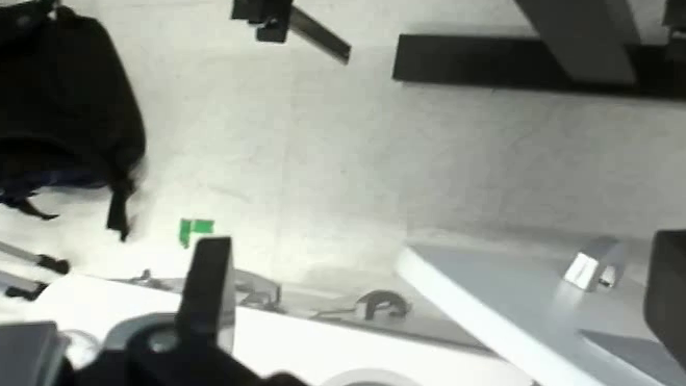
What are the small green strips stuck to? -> The pale floor
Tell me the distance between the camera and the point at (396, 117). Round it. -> 48 in.
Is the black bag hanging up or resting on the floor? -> The black bag is resting on the floor.
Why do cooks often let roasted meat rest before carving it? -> Resting helps the meat keep more of its juices when it is cut.
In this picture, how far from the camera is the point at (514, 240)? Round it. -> 44 in.
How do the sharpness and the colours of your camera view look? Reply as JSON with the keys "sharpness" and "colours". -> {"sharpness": "soft and slightly blurry", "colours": "mostly washed out"}
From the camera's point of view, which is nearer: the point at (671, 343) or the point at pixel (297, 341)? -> The point at (671, 343).
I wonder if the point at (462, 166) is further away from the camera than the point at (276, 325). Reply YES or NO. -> YES.
